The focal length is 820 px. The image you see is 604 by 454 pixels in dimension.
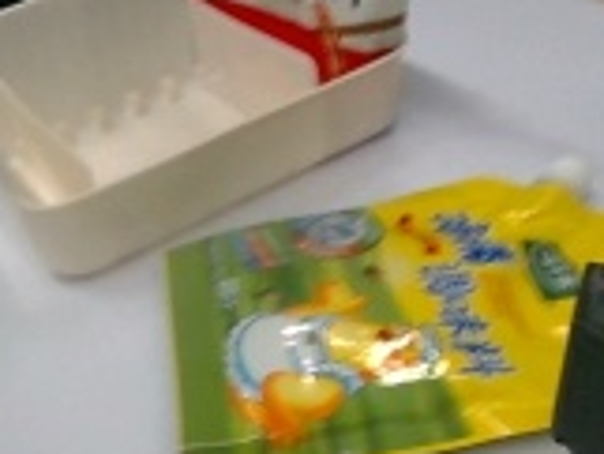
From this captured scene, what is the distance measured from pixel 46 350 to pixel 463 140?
0.243 m

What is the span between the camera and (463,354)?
306 mm

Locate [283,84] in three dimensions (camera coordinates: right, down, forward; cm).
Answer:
(-1.2, -7.7, 45.5)

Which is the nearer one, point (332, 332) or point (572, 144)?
point (332, 332)

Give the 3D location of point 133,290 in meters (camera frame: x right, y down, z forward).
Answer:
(-0.079, 0.030, 0.376)

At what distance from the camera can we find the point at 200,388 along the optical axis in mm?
305

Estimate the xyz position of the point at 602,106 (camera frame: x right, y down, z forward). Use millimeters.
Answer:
(156, -63, 470)

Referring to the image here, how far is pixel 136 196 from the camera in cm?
37.2

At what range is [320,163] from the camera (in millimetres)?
444

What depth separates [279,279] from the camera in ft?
1.124

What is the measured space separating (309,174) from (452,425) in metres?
0.185

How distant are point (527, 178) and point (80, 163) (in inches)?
8.63

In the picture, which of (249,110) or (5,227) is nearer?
(5,227)

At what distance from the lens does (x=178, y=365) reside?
316mm

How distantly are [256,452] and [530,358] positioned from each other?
0.105 metres

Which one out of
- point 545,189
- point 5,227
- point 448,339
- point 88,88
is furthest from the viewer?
point 88,88

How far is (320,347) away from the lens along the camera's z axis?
1.020ft

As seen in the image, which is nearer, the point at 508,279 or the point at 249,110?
the point at 508,279

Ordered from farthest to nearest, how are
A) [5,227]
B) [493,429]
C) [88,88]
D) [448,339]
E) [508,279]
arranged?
1. [88,88]
2. [5,227]
3. [508,279]
4. [448,339]
5. [493,429]

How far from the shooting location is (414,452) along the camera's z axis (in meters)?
0.285

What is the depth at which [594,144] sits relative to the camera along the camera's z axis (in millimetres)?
440

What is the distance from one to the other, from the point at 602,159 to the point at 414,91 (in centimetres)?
11.7

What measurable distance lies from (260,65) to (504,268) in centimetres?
19.2
